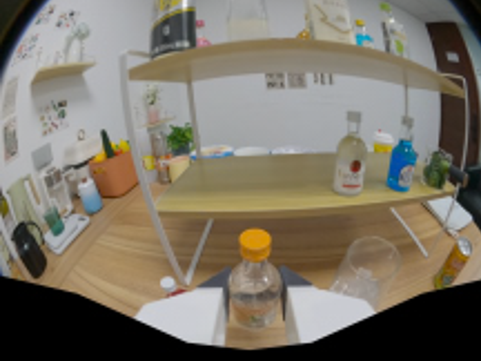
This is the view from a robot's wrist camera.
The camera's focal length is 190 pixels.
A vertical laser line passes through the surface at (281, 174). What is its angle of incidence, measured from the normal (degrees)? 1
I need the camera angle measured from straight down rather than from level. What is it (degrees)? 65
